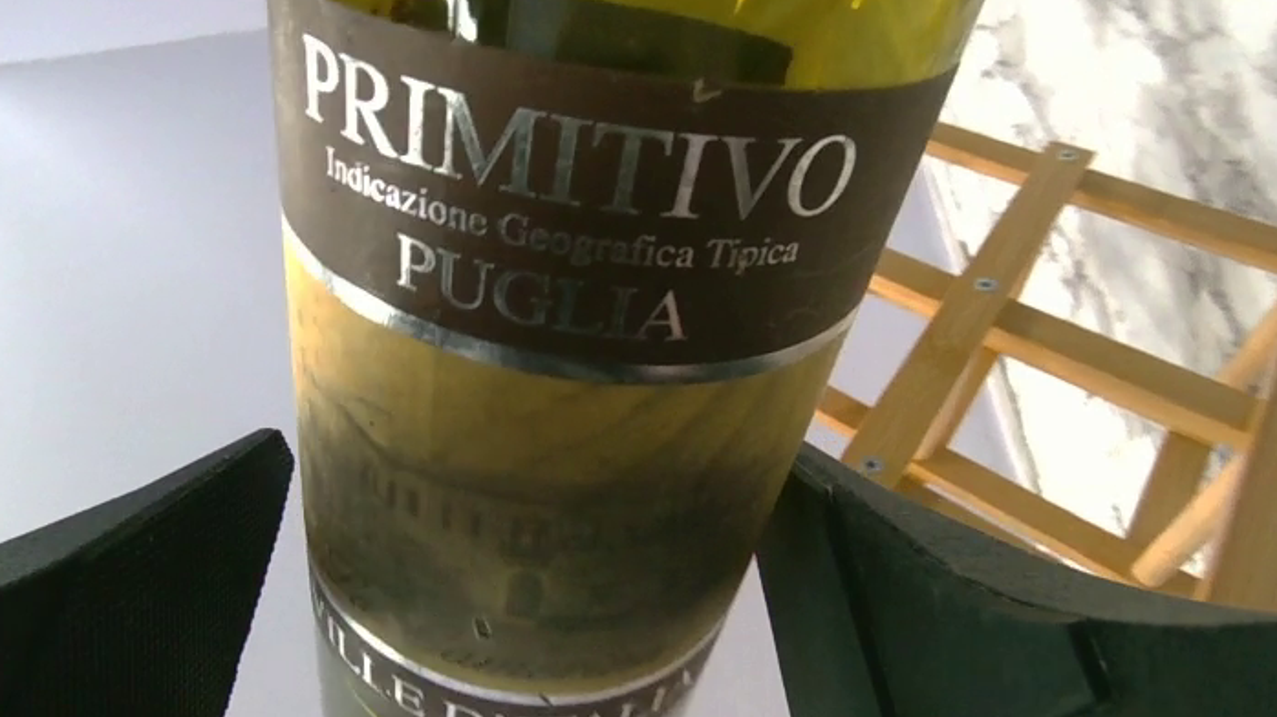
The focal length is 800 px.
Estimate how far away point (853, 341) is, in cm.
65.6
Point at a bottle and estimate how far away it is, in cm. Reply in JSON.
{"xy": [611, 90], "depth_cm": 6.0}
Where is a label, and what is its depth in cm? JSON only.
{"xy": [595, 224], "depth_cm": 6.6}
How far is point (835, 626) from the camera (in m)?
0.106
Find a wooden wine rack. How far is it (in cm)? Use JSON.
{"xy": [1248, 410], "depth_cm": 27.0}
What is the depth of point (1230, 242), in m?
0.325
